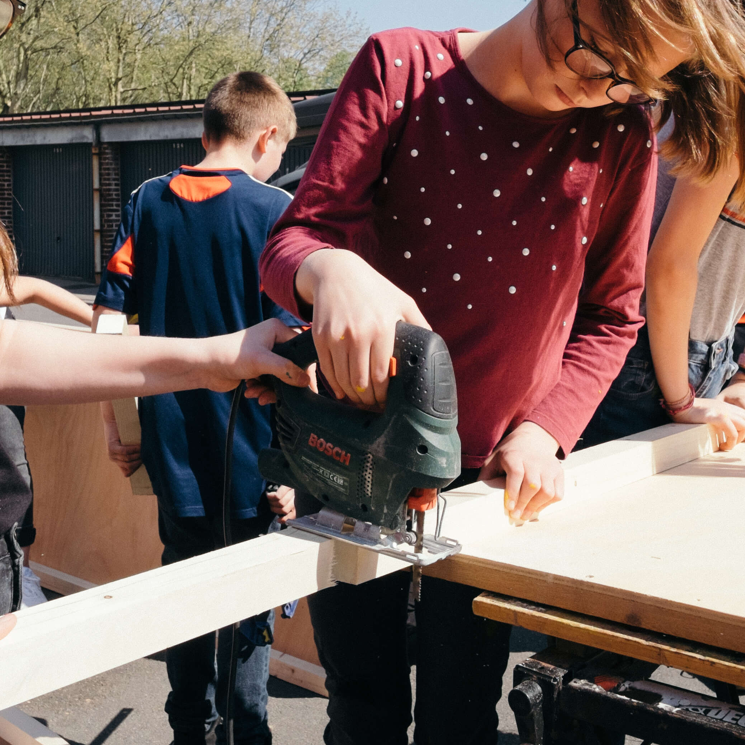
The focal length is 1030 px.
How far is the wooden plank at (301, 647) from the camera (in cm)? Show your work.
Endpoints: (302, 598), (326, 695)
Actual size ≈ 36.8 cm
Size in the image = √((326 − 302)² + (695 − 598)²) = 100 px
Depth = focal length × actual size / size in the image = 1030 × 36.8 / 100 = 379.0 cm
